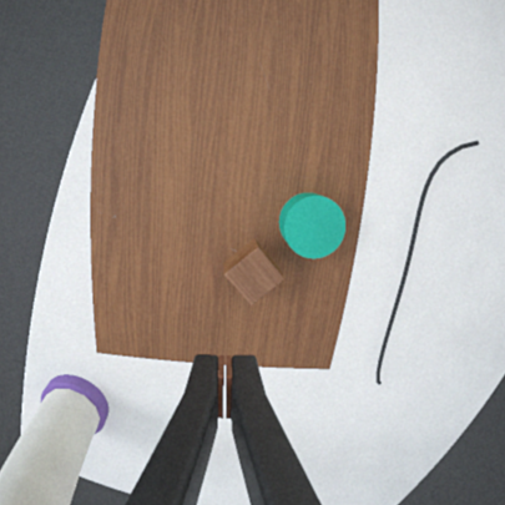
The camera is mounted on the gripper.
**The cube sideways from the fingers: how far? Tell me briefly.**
2.4cm to the right or so.

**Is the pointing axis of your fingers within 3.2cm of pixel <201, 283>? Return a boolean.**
False

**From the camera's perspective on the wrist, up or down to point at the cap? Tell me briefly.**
Move up in the image.

